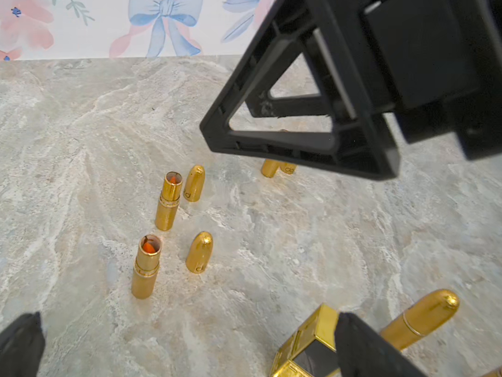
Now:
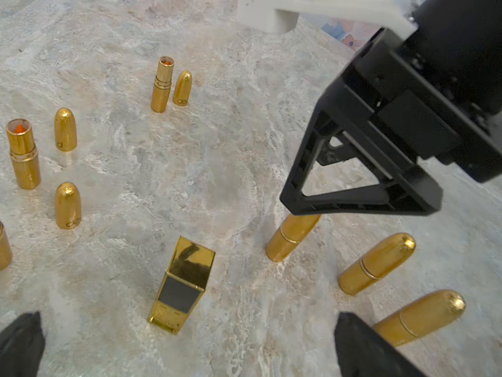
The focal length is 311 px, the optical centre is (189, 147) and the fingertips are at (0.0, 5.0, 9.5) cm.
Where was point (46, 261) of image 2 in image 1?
[179, 299]
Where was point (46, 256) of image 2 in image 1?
[179, 294]
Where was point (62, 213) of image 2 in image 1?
[194, 258]
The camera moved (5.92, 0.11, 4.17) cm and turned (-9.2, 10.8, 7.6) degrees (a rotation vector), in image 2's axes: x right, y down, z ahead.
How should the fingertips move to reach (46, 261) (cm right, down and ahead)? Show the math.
Match in image 1: (179, 299)
Lens distortion: small
With the camera's turn undone = (179, 299) rotated by (9.2, -10.8, -7.6) degrees = (138, 247)
Shift in x = 138 − 46 = 92 px
Pixels from centre = 138 − 189 = -51 px
Depth = (focal length × move right − pixels from centre × move ahead) / shift = (311 × 5.92 − (-51) × 4.17) / 92 = (1841.12 − (-212.67)) / 92 = 2053.79 / 92 = 22.3 cm
Right of the camera ≈ -10.3 cm
Down from the camera ≈ 7.7 cm
Offset = (right, down, depth) − fingertips = (-10.3, 7.7, 22.3) − (0.0, 5.0, 9.5) = (-10.3, 2.7, 12.8) cm
Between the fingers? no
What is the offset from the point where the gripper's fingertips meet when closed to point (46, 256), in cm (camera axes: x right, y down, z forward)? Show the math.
Match in image 1: (179, 294)
Lens distortion: small
With the camera's turn undone = (179, 294) rotated by (9.2, -10.8, -7.6) degrees = (137, 243)
Shift in x = 137 − 46 = 91 px
Pixels from centre = 137 − 189 = -52 px
Depth = (focal length × move right − pixels from centre × move ahead) / shift = (311 × 5.92 − (-52) × 4.17) / 91 = (1841.12 − (-216.84)) / 91 = 2057.96 / 91 = 22.6 cm
Right of the camera ≈ -10.4 cm
Down from the camera ≈ 7.4 cm
Offset = (right, down, depth) − fingertips = (-10.4, 7.4, 22.6) − (0.0, 5.0, 9.5) = (-10.4, 2.4, 13.1) cm
Between the fingers? no
